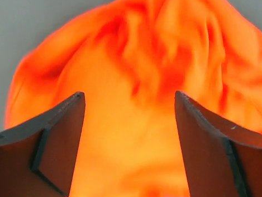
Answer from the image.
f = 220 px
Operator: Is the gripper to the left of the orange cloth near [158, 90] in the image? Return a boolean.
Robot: True
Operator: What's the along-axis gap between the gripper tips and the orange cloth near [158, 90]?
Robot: Approximately 7.5 centimeters.
